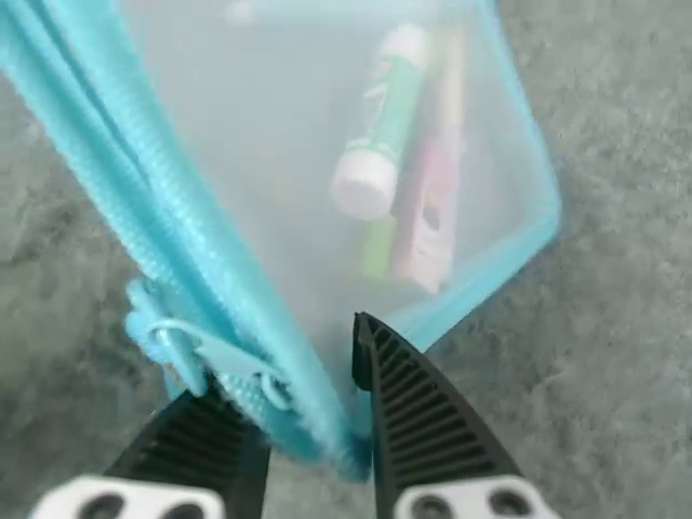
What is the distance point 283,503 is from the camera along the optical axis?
0.669 ft

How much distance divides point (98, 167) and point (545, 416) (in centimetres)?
21.1

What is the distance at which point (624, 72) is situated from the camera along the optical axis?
0.868 ft

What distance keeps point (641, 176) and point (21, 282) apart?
29.5 cm

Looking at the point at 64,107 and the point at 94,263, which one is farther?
the point at 94,263

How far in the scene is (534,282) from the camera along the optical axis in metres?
0.235

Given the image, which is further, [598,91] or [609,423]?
[598,91]

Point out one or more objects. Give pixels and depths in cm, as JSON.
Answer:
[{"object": "pouch", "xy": [323, 141], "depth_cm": 15.9}]

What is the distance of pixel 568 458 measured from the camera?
224 mm

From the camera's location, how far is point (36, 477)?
192 millimetres

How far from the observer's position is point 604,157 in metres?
0.252

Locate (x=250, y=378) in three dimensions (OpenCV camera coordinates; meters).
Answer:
(-0.022, 0.024, 0.099)

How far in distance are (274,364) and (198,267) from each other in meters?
0.025

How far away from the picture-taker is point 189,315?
0.096 meters

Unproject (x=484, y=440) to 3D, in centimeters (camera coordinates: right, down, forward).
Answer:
(2.3, 3.2, 8.8)

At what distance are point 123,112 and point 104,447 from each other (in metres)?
0.164

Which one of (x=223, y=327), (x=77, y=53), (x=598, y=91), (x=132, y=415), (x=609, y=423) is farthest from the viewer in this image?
(x=598, y=91)

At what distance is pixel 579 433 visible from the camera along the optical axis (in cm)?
22.6
